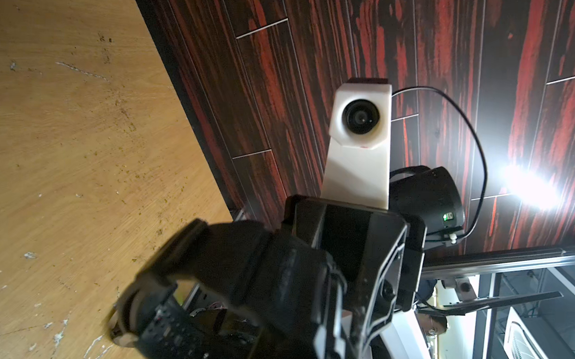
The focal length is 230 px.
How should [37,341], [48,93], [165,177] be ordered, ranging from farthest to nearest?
[165,177], [48,93], [37,341]

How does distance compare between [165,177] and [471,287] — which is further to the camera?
[471,287]

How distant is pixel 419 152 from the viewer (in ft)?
1.709

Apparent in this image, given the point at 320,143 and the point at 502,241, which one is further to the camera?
the point at 502,241

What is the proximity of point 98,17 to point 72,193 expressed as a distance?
0.833 ft

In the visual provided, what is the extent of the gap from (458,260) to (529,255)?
0.169 m

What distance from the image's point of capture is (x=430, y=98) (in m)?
0.470

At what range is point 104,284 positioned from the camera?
304 mm

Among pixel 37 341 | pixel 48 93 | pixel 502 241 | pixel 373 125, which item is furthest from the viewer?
pixel 502 241

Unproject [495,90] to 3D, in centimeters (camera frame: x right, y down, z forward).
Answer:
(40.7, -16.3, 44.5)

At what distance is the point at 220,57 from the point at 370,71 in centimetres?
31.2

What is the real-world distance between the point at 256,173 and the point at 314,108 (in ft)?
0.700

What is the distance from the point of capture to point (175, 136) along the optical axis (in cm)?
47.6

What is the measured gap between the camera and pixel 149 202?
0.391m

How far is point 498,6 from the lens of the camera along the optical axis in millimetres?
394

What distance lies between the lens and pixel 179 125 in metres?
0.493

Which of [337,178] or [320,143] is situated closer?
[337,178]

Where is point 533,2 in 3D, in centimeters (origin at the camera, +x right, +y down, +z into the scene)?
(41.3, -27.8, 38.4)

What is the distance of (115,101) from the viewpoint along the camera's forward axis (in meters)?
0.367

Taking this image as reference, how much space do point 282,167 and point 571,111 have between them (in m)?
0.595

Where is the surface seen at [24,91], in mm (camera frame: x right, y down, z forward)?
(-284, -89, 269)

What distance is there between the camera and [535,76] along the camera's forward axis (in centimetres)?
42.4

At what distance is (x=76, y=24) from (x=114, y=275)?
1.057 feet
